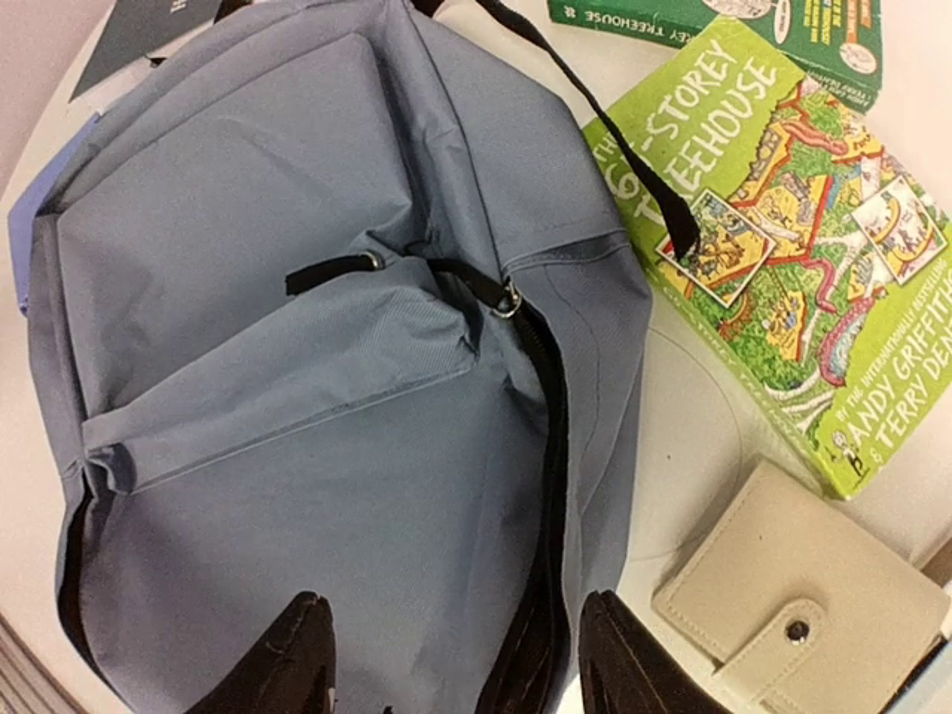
Operator: Measured only along the gripper's pointing direction, how far away from the fingertips is the cream wallet? Use inches.
Robot: Estimated 0.9 inches.
Operator: Work out where to send the fingers, relative to themselves, to reach the green book at (814, 281). Use inches.
Robot: I'd say 5.6 inches to the right, 1.5 inches up and 4.4 inches forward.
Operator: how far sideways is the bag at (342, 298) from the tool tip
Use inches.
Robot: Approximately 1.9 inches to the left.
Operator: Gripper-to-cream wallet alignment offset, please. Use inches.
Robot: 5.0 inches to the right and 2.4 inches down should do it.
Operator: Please tell me the depth of the bag at (342, 298) as seen from the camera. Use inches.
Robot: Close to 7.4 inches.
Operator: by how far is the bag at (342, 298) above or below the gripper axis in the wrist cam image
Use inches.
Robot: Just 0.9 inches up.
